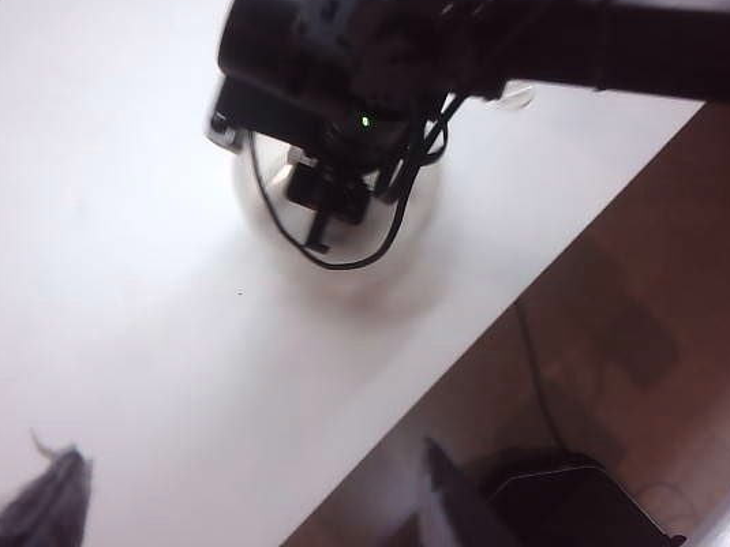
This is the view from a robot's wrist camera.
- Is the box at (x=423, y=213) on the gripper's right or left side?
- Horizontally, the box at (x=423, y=213) is offset from the gripper to the right.
- Along the approach direction, how far must the gripper still advance to reach the box at (x=423, y=213)? Roughly is fine.
- Along the tool axis, the box at (x=423, y=213) sits beyond the tool tip by 0.40 meters.
